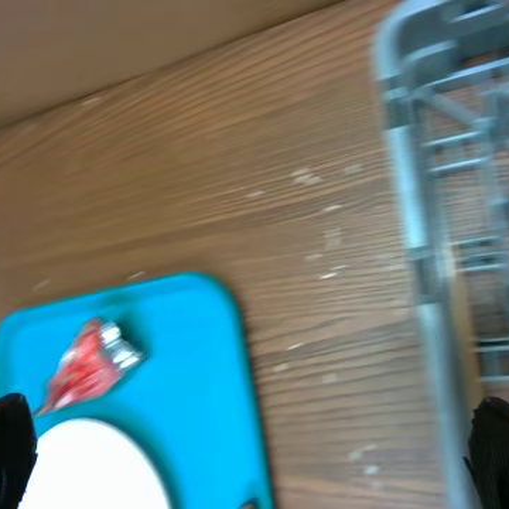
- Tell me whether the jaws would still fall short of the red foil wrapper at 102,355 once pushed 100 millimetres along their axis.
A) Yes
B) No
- A
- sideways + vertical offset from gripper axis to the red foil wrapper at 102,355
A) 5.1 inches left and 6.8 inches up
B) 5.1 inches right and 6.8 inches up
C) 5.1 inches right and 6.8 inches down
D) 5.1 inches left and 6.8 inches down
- D
